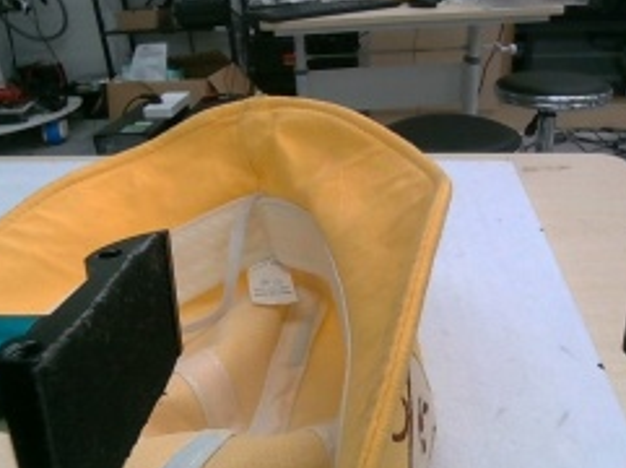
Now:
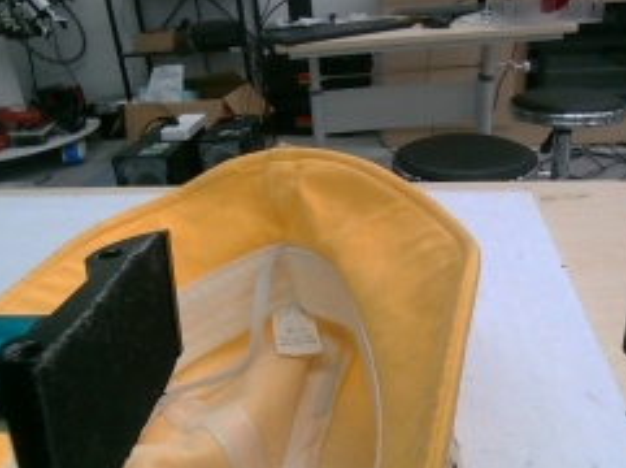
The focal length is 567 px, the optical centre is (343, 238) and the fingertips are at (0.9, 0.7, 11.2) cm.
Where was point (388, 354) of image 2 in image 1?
[359, 288]
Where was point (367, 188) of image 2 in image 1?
[343, 134]
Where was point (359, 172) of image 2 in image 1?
[335, 119]
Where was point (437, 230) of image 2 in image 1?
[411, 170]
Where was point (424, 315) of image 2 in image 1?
[394, 248]
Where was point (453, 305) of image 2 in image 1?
[421, 229]
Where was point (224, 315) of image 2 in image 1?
[198, 267]
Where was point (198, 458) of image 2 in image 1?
[168, 400]
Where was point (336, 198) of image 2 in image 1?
[311, 145]
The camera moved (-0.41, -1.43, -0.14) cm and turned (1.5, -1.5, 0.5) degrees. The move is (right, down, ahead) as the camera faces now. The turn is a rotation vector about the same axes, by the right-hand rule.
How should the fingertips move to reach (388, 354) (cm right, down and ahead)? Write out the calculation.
Same point in image 1: (359, 288)
Lens distortion: small
Corrected for the turn = (359, 288) rotated by (-1.5, 1.5, -0.5) degrees = (374, 303)
Parallax in y = 303 - 354 = -51 px
Pixels from centre = 303 - 238 = 65 px
Depth = (focal length * move down - pixels from centre * move ahead) / parallax = (567 * (-1.43) - 65 * (-0.14)) / (-51) = (-810.81 - (-9.1)) / (-51) = -801.71 / (-51) = 15.7 cm
Right of the camera = (x - centre x) * depth / focal length = (388 - 343) * 15.7 / 567 = 1.2 cm
Down from the camera = (y - centre y) * depth / focal length = (354 - 238) * 15.7 / 567 = 3.2 cm
Offset = (right, down, depth) - fingertips = (1.2, 3.2, 15.7) - (0.9, 0.7, 11.2) = (0.3, 2.5, 4.5) cm
Between the fingers? no
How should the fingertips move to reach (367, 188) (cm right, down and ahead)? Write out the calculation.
Same point in image 1: (343, 134)
Lens distortion: small
Corrected for the turn = (343, 134) rotated by (-1.5, 1.5, -0.5) degrees = (357, 149)
Parallax in y = 149 - 188 = -39 px
Pixels from centre = 149 - 238 = -89 px
Depth = (focal length * move down - pixels from centre * move ahead) / parallax = (567 * (-1.43) - (-89) * (-0.14)) / (-39) = (-810.81 - 12.46) / (-39) = -823.27 / (-39) = 21.1 cm
Right of the camera = (x - centre x) * depth / focal length = (367 - 343) * 21.1 / 567 = 0.9 cm
Down from the camera = (y - centre y) * depth / focal length = (188 - 238) * 21.1 / 567 = -1.9 cm
Offset = (right, down, depth) - fingertips = (0.9, -1.9, 21.1) - (0.9, 0.7, 11.2) = (0.0, -2.6, 9.9) cm
Between the fingers? no
